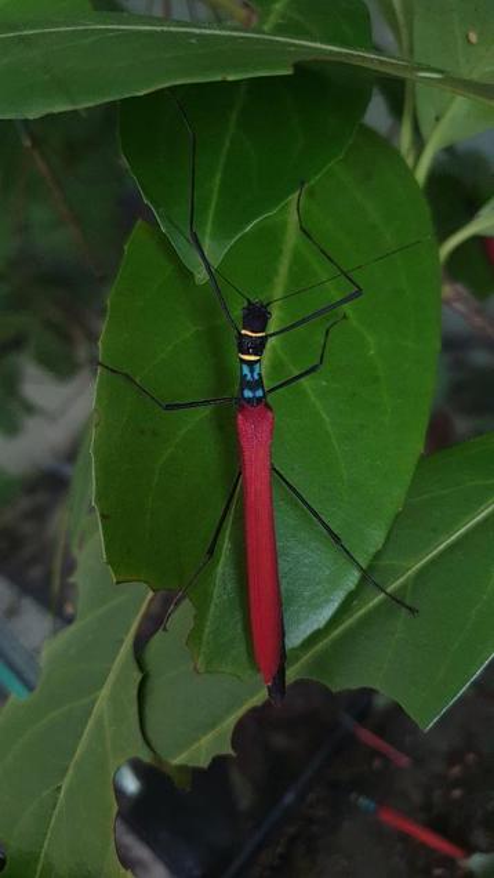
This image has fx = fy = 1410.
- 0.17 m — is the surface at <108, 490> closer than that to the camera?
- No.
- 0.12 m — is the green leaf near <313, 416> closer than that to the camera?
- No.
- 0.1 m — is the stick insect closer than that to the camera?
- No.
